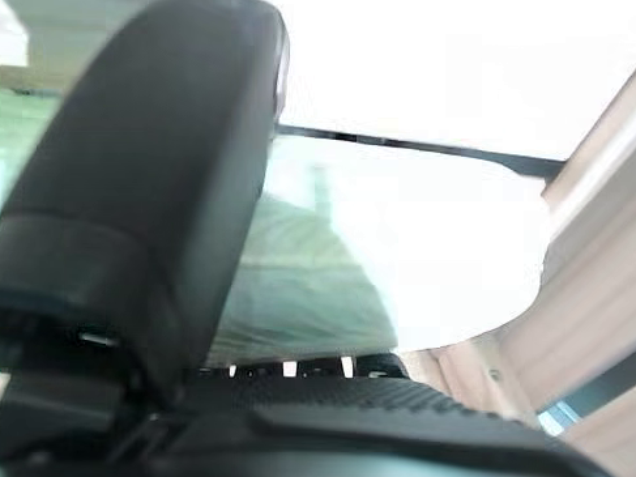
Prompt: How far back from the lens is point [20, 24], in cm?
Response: 10.5 cm

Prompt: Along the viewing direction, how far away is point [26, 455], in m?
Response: 0.044 m

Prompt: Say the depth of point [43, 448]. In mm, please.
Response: 45 mm

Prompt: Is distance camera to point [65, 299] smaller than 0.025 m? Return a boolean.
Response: false

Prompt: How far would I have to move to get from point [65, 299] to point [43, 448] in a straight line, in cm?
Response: 1.8 cm

